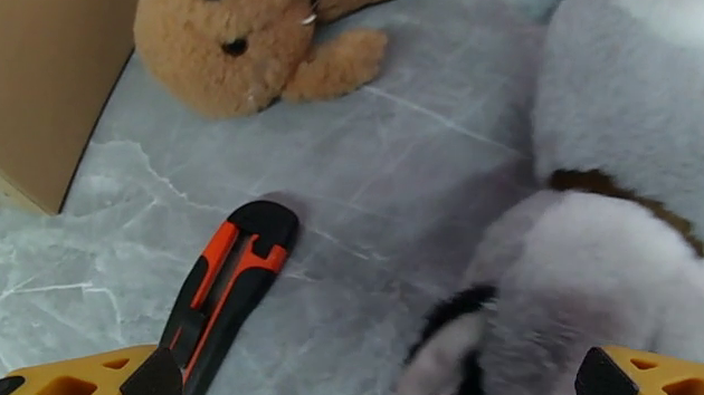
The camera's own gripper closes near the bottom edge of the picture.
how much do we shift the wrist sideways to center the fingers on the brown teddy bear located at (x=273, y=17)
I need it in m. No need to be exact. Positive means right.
-0.06
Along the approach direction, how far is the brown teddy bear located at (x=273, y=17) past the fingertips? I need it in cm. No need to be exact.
18
